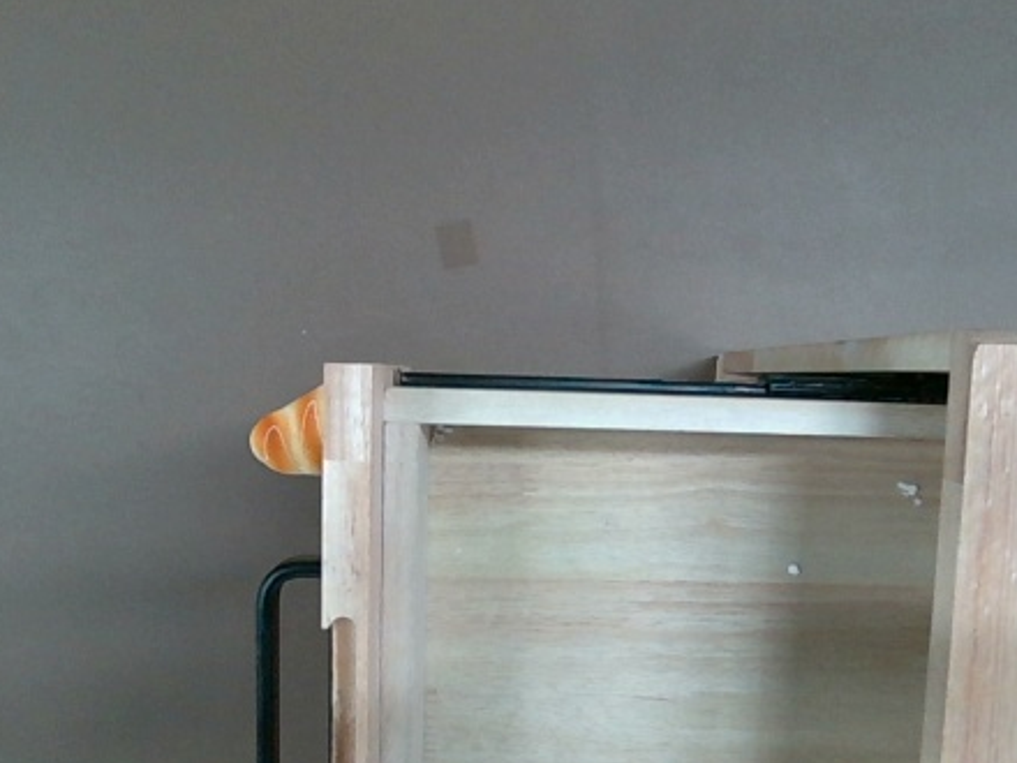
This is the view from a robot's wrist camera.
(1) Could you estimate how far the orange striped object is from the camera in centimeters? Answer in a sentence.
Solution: That's 57.8 cm.
